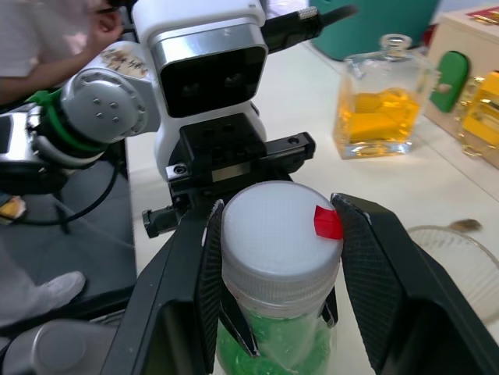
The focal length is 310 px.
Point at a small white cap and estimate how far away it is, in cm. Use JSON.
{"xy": [279, 269], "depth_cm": 8.1}
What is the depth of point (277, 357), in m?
0.115
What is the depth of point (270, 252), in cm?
8.4
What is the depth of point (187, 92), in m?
0.121
